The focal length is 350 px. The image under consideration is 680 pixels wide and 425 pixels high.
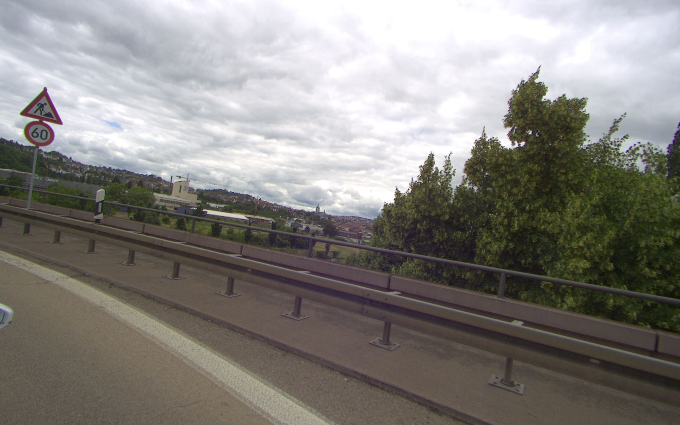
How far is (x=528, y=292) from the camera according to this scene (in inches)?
288

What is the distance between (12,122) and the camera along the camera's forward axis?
8.13 m

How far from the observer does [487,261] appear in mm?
7580

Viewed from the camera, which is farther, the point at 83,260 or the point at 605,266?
the point at 83,260

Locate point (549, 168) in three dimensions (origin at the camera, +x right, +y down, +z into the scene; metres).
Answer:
(4.47, -1.12, 7.51)

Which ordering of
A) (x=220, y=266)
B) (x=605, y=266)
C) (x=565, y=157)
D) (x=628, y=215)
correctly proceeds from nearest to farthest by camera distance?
(x=220, y=266) < (x=605, y=266) < (x=628, y=215) < (x=565, y=157)

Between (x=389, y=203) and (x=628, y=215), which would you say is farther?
(x=389, y=203)

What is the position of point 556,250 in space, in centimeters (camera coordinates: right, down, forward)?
(414, 53, 673)

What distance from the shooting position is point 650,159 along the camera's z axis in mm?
7277

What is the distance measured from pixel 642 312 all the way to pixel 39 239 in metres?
12.5

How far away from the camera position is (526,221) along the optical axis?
23.4ft

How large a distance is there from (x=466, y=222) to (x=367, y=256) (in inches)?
474

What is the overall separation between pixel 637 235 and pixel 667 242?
0.50m

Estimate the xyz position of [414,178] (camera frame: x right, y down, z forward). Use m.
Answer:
(1.73, -0.99, 8.24)

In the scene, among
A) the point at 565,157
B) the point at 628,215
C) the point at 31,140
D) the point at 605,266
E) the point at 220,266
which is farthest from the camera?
the point at 31,140

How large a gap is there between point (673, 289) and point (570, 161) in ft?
9.91

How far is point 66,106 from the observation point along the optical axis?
8264 millimetres

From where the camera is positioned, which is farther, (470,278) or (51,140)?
(51,140)

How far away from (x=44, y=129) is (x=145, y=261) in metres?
4.69

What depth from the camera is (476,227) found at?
8.57 metres

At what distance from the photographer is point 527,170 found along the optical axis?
7.62 metres

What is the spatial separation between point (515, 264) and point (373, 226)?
15.6 meters

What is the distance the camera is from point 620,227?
6536mm
